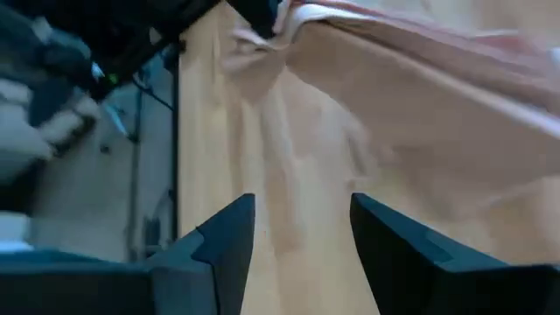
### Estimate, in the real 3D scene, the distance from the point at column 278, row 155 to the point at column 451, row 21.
My estimate is 8.0 inches.

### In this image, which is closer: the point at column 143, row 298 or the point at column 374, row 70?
Closer: the point at column 143, row 298

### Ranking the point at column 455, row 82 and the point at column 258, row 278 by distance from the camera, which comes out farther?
That would be the point at column 258, row 278.

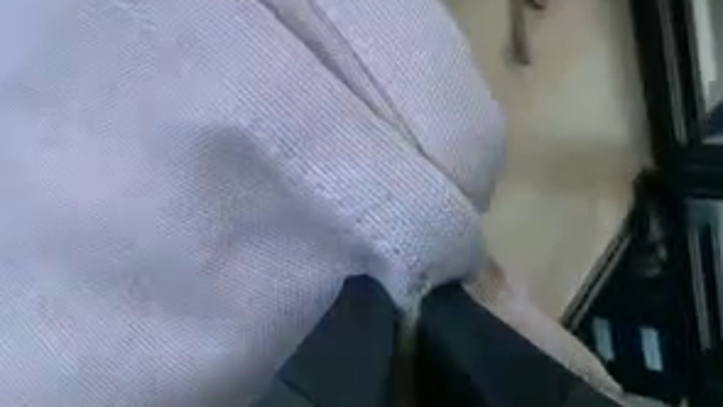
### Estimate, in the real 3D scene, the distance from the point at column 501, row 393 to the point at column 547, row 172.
My estimate is 16.8 inches.

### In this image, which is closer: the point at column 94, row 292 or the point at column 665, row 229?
Closer: the point at column 94, row 292

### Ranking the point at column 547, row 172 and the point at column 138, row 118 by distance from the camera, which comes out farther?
That would be the point at column 547, row 172.

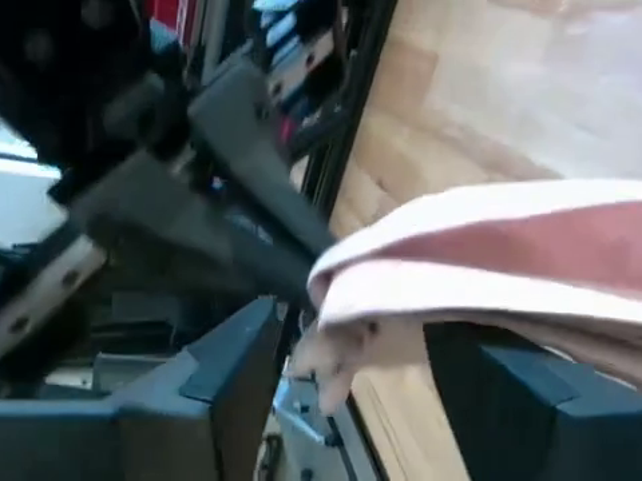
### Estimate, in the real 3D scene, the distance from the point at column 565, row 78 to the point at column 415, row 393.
My estimate is 9.3 inches.

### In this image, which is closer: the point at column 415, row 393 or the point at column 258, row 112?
Closer: the point at column 258, row 112

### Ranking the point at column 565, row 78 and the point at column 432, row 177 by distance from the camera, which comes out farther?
That would be the point at column 432, row 177.

